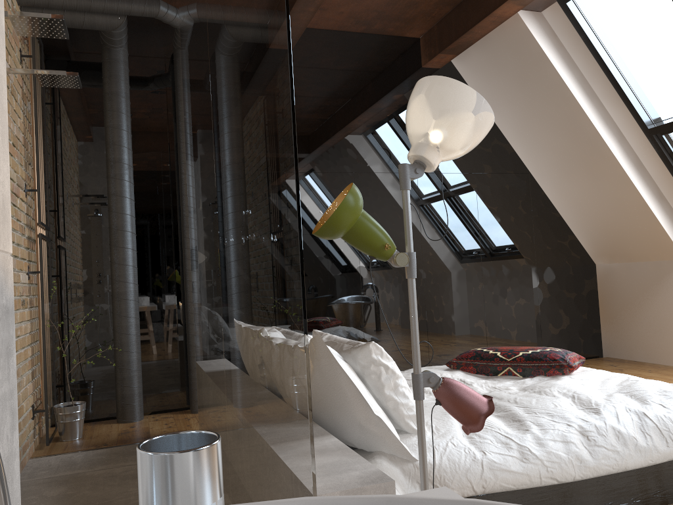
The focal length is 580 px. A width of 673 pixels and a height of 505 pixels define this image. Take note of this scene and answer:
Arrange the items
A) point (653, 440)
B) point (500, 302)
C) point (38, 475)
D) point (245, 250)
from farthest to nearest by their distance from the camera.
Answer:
point (500, 302)
point (38, 475)
point (653, 440)
point (245, 250)

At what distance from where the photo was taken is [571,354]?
3.45 m

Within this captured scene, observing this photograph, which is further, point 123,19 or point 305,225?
point 305,225

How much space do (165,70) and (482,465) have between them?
4.21 m

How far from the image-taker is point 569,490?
2240 millimetres

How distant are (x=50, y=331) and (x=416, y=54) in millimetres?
4139

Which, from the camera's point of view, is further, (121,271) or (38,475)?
(121,271)

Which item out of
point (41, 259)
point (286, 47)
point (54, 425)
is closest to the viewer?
point (286, 47)

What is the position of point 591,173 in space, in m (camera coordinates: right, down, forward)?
(2.41, -0.75, 5.50)

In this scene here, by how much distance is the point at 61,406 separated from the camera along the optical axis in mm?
4161

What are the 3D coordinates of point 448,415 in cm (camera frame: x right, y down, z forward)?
(46, 66, 237)

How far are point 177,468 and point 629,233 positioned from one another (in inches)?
236

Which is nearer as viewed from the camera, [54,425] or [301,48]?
[54,425]

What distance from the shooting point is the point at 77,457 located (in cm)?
364

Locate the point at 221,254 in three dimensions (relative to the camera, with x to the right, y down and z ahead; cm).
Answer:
(-52, 1, 267)

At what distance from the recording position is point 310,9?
4.60 metres

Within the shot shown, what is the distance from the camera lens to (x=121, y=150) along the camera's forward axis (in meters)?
4.58

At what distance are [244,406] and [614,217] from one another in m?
4.68

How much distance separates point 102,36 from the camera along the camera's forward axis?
4.47 metres

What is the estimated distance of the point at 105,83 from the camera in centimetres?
461

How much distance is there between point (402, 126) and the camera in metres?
5.70

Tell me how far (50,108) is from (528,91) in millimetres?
4153

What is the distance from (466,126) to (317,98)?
398 centimetres
